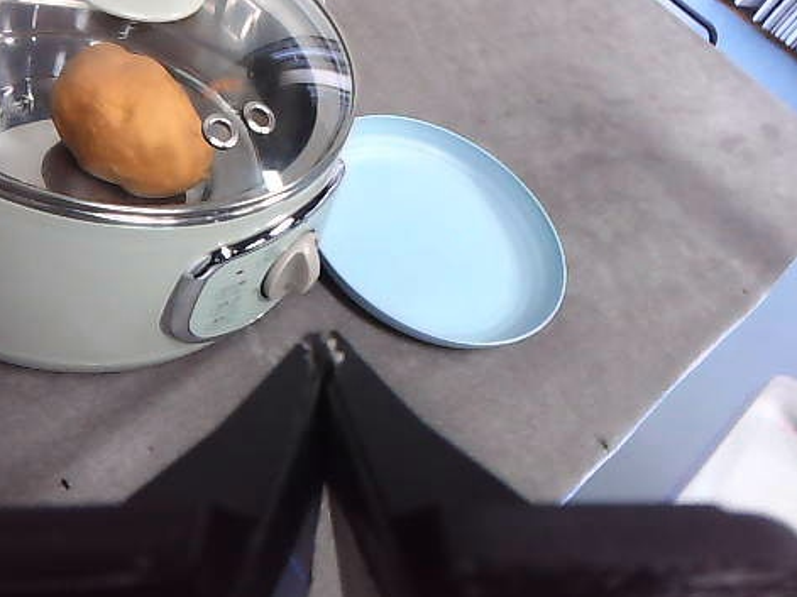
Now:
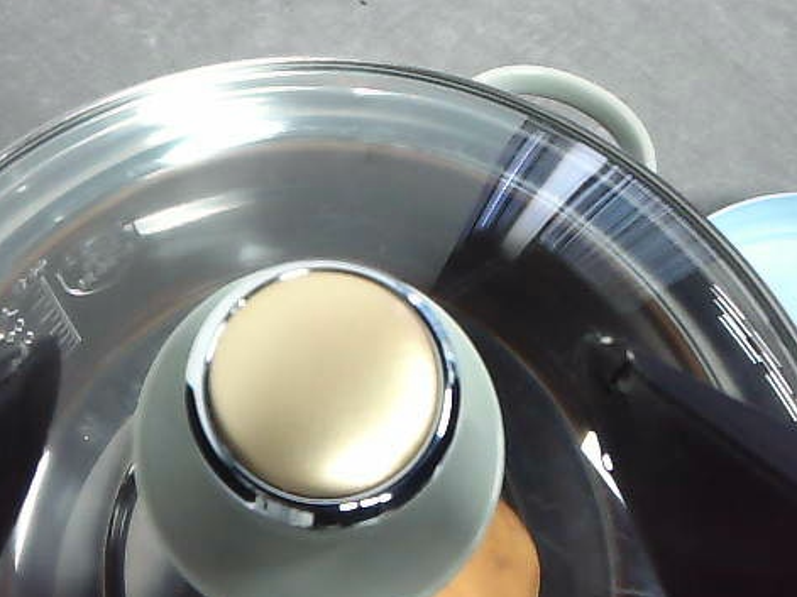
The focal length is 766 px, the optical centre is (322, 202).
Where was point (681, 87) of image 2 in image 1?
[385, 73]
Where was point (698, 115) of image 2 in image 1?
[389, 88]
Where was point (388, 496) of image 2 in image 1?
out of view
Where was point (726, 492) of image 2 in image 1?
on the gripper
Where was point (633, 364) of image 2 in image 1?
on the gripper
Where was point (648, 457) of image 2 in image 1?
on the gripper
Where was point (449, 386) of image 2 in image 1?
out of view
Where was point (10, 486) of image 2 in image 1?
on the gripper
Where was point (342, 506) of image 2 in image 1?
out of view
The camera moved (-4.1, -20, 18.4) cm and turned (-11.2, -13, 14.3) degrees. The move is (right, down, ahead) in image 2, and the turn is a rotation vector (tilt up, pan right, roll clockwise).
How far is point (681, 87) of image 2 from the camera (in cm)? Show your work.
Same point in image 1: (385, 73)
Lens distortion: small
With the camera's turn undone = (385, 73) rotated by (11.2, 13, -14.3) degrees = (516, -133)
Parallax in y = -133 − 87 = -220 px
Pixels from centre = -133 − 202 = -335 px
Depth = (focal length × move down − pixels from centre × move ahead) ÷ parallax = (766 × (-20) − (-335) × 18.4) ÷ (-220) = (-15320 − (-6164)) ÷ (-220) = -9156 ÷ (-220) = 41.6 cm
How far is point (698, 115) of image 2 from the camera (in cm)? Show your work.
Same point in image 1: (389, 88)
Lens distortion: small
With the camera's turn undone = (389, 88) rotated by (11.2, 13, -14.3) degrees = (524, -117)
Parallax in y = -117 − 115 = -232 px
Pixels from centre = -117 − 202 = -319 px
Depth = (focal length × move down − pixels from centre × move ahead) ÷ parallax = (766 × (-20) − (-319) × 18.4) ÷ (-232) = (-15320 − (-5869.6)) ÷ (-232) = -9450.4 ÷ (-232) = 40.7 cm
